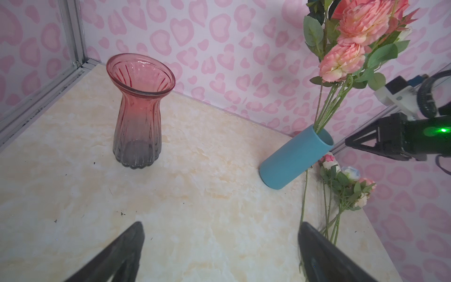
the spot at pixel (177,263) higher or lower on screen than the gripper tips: Lower.
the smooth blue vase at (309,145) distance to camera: 393 millimetres.
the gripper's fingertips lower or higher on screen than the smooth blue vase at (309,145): Lower.
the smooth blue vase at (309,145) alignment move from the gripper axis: 228 millimetres to the right / 98 millimetres down.
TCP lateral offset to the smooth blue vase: 228 millimetres to the right.
